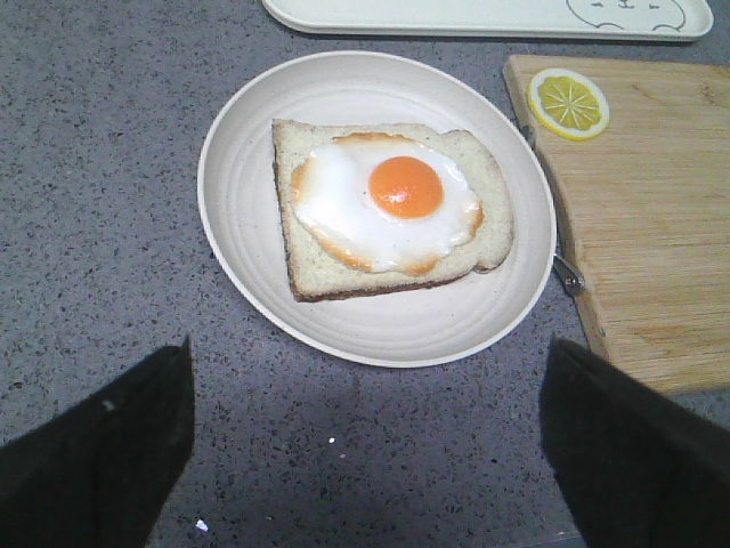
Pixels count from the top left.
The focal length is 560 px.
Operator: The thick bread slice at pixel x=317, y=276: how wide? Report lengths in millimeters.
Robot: around 135 millimeters
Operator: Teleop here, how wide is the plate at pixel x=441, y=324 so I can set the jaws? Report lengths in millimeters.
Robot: around 197 millimeters
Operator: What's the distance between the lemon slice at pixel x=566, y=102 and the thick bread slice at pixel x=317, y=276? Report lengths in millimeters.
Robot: around 221 millimeters
